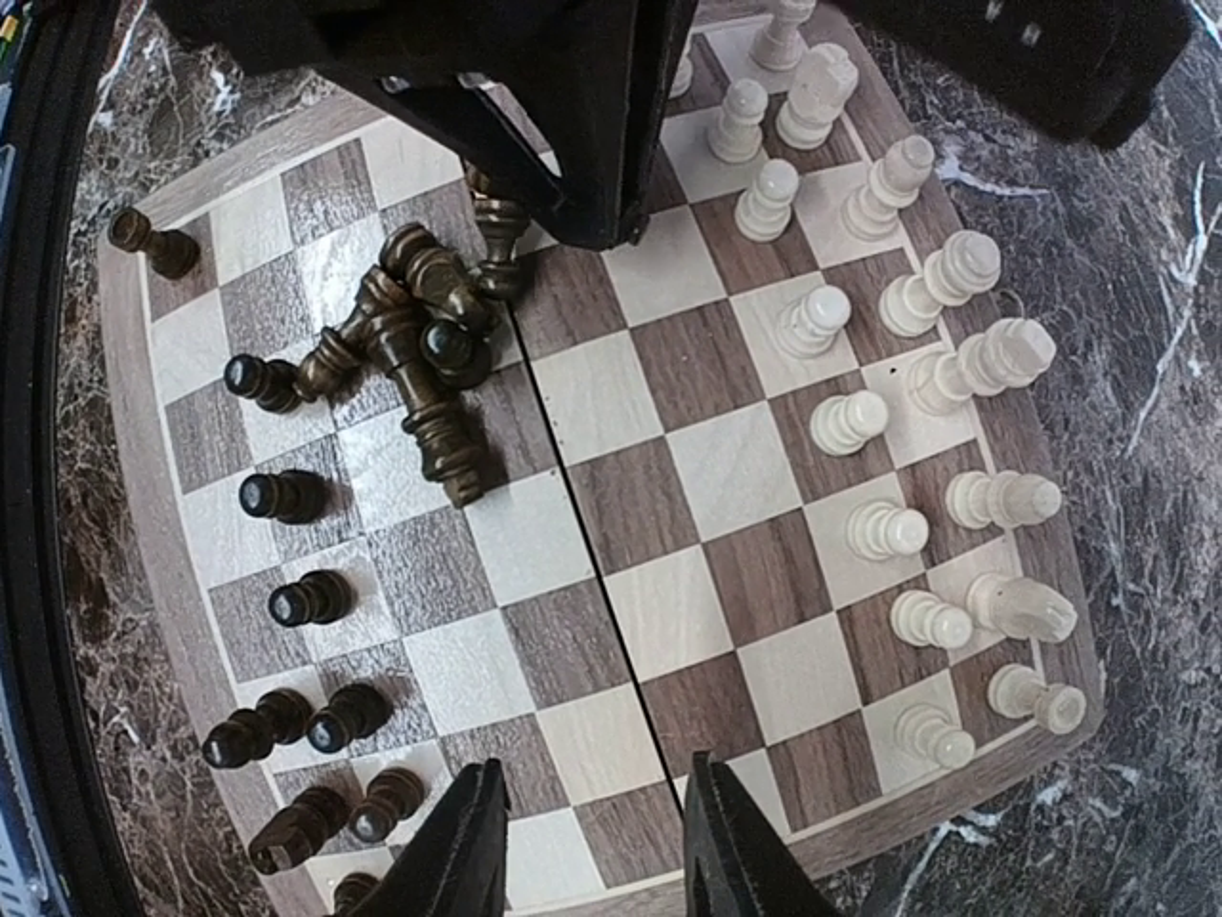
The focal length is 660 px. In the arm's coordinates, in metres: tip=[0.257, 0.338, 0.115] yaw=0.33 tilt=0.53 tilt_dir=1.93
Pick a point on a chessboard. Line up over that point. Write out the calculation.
Chessboard: pixel (652, 597)
Where the gripper would land: (601, 678)
Error right in the image: about 0.013 m
Error up in the image: about 0.023 m
Image right, in the arm's axes = (cos(yaw), sin(yaw)) = (cos(0.33), sin(0.33)) = (0.946, 0.324)
Image up, in the arm's axes = (-sin(yaw), cos(yaw)) = (-0.324, 0.946)
Move = error right * image right + error up * image up = 0.013 * (0.946, 0.324) + 0.023 * (-0.324, 0.946) = (0.005, 0.026) m
Target = tip + move = (0.257, 0.338) + (0.005, 0.026) = (0.262, 0.364) m
Distance to move = sqrt(0.005^2 + 0.026^2) = 0.026 m
Lined up before moving (within 0.02 m)? 0.026 >= 0.02, so no
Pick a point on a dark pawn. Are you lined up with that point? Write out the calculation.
Dark pawn: pixel (243, 740)
Where the gripper would land: (601, 678)
Error right in the image: about -0.089 m
Error up in the image: about -0.014 m
Image right, in the arm's axes = (cos(yaw), sin(yaw)) = (cos(0.33), sin(0.33)) = (0.946, 0.324)
Image up, in the arm's axes = (-sin(yaw), cos(yaw)) = (-0.324, 0.946)
Move = error right * image right + error up * image up = -0.089 * (0.946, 0.324) + (-0.014) * (-0.324, 0.946) = (-0.080, -0.042) m
Target = tip + move = (0.257, 0.338) + (-0.080, -0.042) = (0.177, 0.296) m
Distance to move = sqrt((-0.080)^2 + (-0.042)^2) = 0.090 m
Lined up (within 0.02 m)? 0.090 >= 0.02, so no
